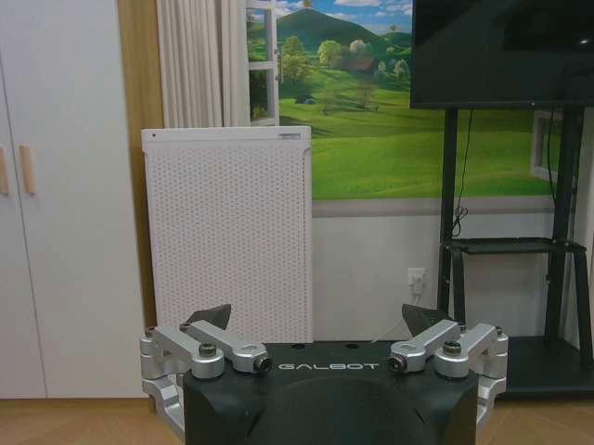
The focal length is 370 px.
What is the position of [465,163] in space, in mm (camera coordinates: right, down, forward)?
(768, -298, 1674)

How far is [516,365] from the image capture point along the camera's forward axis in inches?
59.68

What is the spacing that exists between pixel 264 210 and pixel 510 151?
1.209 meters

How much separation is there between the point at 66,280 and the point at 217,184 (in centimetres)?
65.4

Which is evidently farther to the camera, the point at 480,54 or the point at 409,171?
the point at 409,171

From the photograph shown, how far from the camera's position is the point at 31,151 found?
1214 mm

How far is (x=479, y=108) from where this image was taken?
1.371 m

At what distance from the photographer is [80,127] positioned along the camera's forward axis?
120.1cm

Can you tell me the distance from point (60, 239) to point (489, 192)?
5.845 feet

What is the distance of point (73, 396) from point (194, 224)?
82.5 cm

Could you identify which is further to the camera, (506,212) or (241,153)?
(506,212)

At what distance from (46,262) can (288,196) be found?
0.884 m

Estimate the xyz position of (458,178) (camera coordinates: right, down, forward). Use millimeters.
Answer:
(738, -231, 1684)

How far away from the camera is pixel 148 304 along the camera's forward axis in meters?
1.310

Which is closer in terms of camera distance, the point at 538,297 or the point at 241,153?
the point at 241,153

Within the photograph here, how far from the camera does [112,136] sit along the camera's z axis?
1203 mm

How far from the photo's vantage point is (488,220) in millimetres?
1715

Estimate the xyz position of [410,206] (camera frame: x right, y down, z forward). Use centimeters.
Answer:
(52.7, -10.3, 171.4)

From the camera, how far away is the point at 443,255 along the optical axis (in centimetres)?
161.2

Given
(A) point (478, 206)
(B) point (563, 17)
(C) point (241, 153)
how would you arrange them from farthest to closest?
(A) point (478, 206), (B) point (563, 17), (C) point (241, 153)

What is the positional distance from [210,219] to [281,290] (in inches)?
13.40

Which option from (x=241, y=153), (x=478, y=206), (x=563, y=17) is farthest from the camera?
(x=478, y=206)

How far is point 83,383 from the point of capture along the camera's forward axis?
1.350 m
